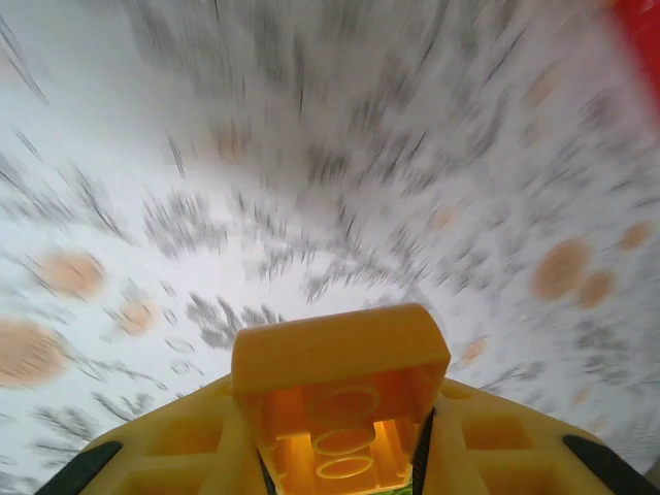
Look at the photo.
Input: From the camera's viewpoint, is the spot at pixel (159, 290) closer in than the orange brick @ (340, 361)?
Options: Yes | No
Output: No
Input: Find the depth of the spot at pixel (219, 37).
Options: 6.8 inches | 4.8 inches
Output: 4.8 inches
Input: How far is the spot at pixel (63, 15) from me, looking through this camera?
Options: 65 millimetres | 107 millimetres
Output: 107 millimetres
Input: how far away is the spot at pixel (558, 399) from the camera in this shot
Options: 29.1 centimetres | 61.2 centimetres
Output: 29.1 centimetres
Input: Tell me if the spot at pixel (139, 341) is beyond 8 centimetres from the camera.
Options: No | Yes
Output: Yes
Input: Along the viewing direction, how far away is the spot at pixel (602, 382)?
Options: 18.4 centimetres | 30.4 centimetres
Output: 30.4 centimetres
